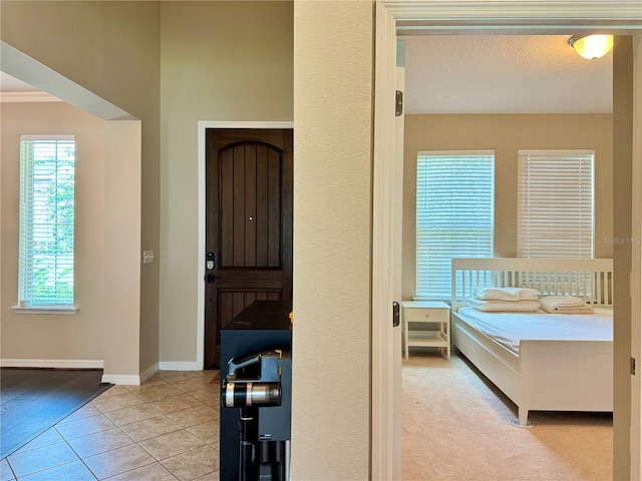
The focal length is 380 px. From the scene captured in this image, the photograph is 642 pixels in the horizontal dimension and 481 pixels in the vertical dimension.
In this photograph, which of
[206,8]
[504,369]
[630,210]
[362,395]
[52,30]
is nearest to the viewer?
[362,395]

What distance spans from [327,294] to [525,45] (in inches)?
117

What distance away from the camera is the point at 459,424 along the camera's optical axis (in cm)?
271

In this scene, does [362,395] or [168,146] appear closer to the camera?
[362,395]

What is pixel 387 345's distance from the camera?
1192 mm

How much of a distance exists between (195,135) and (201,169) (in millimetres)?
326

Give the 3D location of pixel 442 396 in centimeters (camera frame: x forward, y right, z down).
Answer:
(322, 102, 131)

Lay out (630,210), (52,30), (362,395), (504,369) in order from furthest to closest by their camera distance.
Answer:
1. (504,369)
2. (52,30)
3. (630,210)
4. (362,395)

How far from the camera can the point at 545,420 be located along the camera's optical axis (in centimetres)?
279

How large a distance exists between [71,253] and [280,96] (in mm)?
2527

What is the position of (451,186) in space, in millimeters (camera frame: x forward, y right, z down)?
(4645, 1581, -648)

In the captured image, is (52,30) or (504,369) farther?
(504,369)

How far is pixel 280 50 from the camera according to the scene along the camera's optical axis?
3617 mm

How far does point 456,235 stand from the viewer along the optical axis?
4684mm

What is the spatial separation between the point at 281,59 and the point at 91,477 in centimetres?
346

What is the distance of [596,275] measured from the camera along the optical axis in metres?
4.45

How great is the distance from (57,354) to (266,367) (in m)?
3.57

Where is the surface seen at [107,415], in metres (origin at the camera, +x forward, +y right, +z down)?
(2.73, -1.51, 1.24)

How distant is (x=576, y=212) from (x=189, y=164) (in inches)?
174

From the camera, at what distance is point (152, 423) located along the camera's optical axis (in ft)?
8.58

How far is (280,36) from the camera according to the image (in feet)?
11.8

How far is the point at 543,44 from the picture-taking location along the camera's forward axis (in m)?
3.00

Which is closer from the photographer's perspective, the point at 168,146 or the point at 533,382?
the point at 533,382
